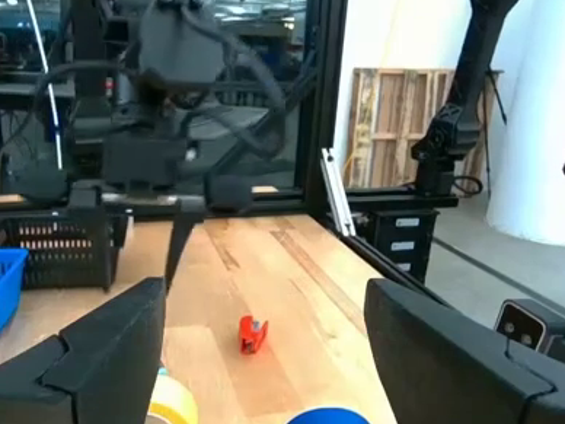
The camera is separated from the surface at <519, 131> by 132 in.
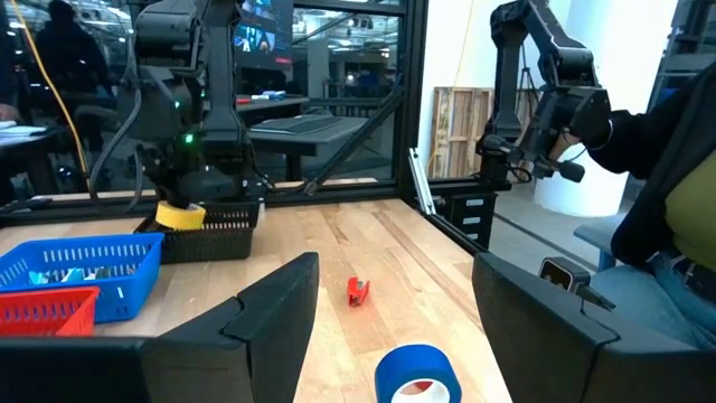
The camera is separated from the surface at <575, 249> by 102 in.
